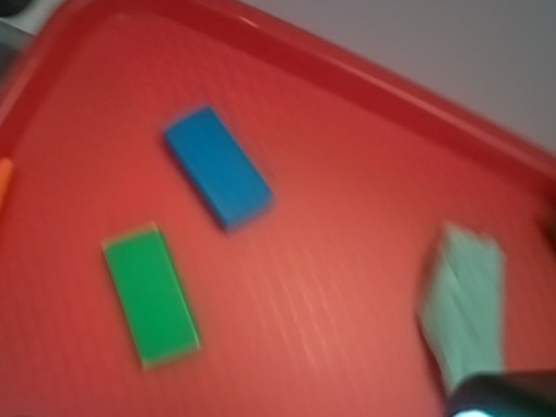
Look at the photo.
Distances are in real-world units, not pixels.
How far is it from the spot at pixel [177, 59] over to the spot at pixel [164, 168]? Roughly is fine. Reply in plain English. 66 mm
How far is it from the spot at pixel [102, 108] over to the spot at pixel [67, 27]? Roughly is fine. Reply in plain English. 50 mm
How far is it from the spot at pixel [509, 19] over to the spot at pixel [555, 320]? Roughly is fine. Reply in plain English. 157 mm
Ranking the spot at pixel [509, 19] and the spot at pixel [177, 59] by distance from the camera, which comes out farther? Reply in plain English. Probably the spot at pixel [177, 59].
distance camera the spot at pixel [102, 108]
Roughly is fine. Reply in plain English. Estimated at 264 mm.
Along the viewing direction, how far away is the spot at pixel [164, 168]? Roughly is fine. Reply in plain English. It's about 258 mm away.
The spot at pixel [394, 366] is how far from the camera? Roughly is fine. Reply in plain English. Maybe 243 mm.
